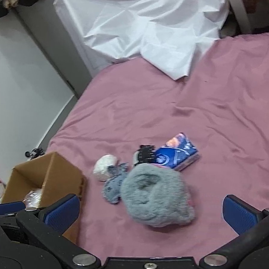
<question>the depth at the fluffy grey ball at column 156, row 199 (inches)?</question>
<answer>10.2 in</answer>
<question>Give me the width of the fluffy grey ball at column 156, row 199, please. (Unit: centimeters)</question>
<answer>8.5 cm</answer>
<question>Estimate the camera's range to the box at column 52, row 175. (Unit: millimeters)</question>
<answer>350 mm</answer>
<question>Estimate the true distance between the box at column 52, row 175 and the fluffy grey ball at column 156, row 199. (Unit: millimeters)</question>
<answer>196 mm</answer>
